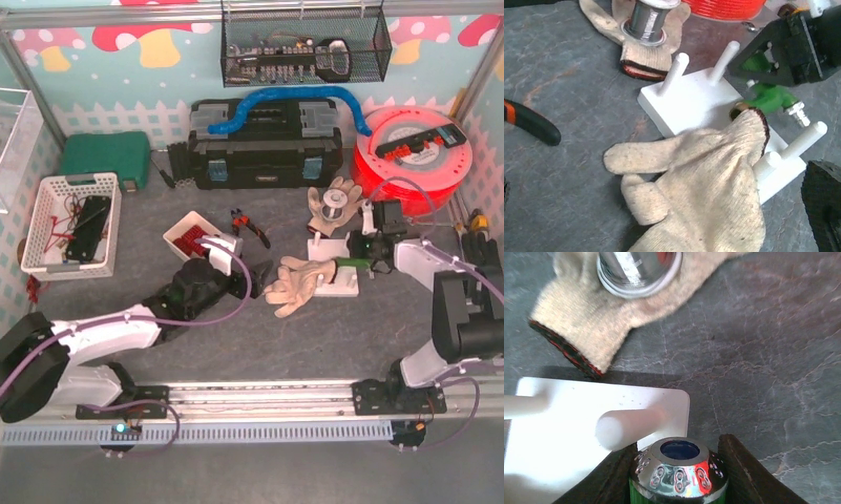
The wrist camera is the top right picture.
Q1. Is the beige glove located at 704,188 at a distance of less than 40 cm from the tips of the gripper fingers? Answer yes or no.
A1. Yes.

